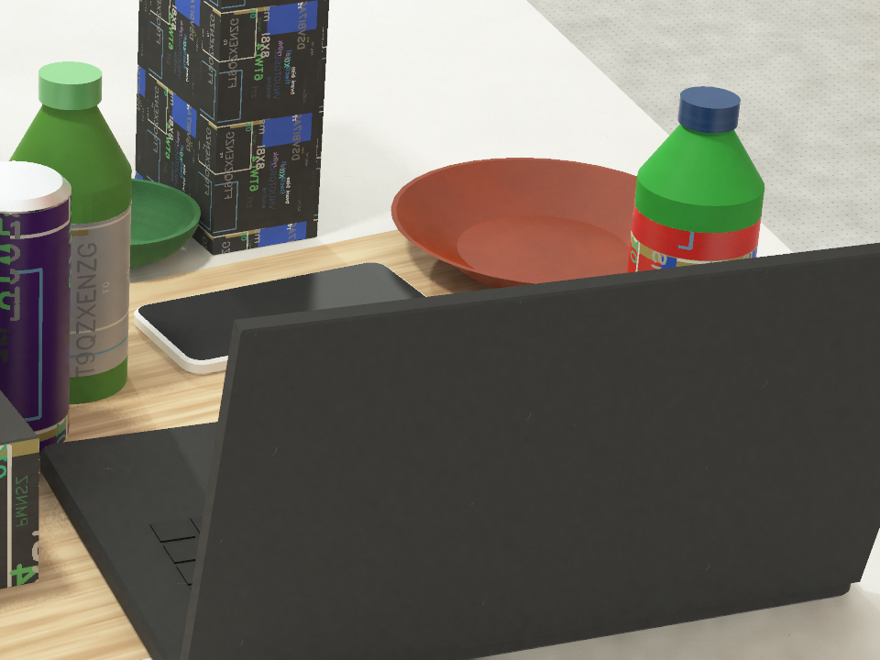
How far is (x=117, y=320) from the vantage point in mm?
1432

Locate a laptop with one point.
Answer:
[504, 467]

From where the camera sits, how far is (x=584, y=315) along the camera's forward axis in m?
1.13

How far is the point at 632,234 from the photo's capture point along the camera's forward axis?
1.49m

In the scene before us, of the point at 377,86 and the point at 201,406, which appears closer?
the point at 201,406

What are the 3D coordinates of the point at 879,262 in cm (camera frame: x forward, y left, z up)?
(117.6, -17.6, 2.7)

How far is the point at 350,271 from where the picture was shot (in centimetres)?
157.6

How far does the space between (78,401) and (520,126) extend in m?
0.46

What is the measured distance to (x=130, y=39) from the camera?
74.54 inches

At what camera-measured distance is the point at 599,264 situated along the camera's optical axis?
5.301ft

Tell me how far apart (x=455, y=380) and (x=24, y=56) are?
795mm

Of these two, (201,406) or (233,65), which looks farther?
(233,65)

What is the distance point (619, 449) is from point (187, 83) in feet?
1.59

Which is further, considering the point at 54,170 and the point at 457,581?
the point at 54,170

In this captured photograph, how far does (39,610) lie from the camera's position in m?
1.26

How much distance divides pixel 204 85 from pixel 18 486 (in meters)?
0.38

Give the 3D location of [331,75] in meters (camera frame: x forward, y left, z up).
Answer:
(1.860, 0.069, 0.161)

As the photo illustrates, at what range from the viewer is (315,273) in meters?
1.57
